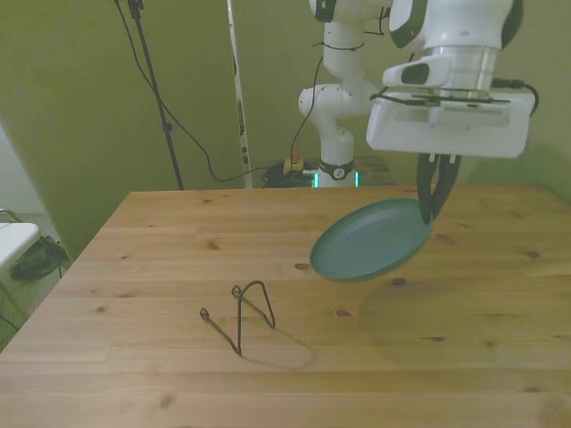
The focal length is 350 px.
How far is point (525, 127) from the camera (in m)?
0.431
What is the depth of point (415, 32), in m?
0.447
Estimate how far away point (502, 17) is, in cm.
38.5
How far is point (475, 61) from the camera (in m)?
0.388
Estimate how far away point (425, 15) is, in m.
0.427
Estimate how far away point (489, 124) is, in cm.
43.3
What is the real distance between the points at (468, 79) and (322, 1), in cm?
51.1
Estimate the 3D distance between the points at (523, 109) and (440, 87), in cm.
10.6
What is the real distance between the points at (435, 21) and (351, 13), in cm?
45.5
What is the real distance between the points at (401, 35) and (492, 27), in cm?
11.9
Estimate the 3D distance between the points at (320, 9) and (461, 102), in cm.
51.2
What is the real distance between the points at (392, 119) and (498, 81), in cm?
13.6
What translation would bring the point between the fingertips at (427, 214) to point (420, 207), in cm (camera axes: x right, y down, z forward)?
-1.1, -1.0, -0.2
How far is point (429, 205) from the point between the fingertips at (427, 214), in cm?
2.0
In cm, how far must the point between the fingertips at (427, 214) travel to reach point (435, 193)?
3.4
